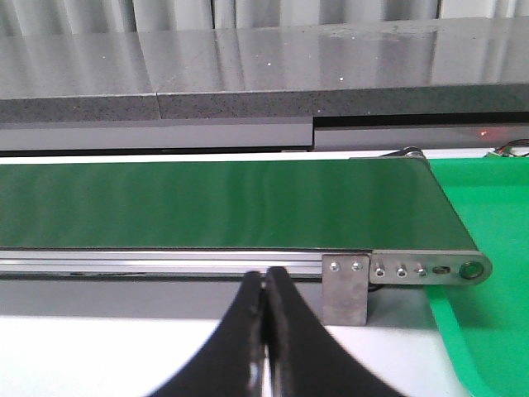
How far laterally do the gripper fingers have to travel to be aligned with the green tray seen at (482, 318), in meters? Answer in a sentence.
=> The lateral move that lines the hand up with the green tray seen at (482, 318) is 0.165 m right.
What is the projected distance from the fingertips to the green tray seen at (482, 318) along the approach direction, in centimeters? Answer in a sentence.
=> To be level with the green tray seen at (482, 318), the gripper must still advance 16.3 cm.
